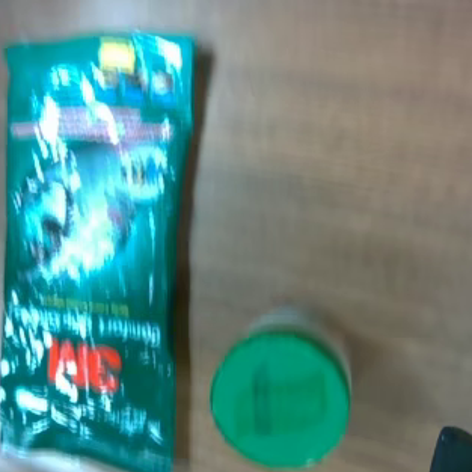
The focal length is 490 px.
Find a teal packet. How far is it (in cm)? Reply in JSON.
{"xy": [101, 97], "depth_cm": 30.6}
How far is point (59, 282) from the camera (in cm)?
33.5
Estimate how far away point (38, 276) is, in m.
0.340
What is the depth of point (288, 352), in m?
0.226
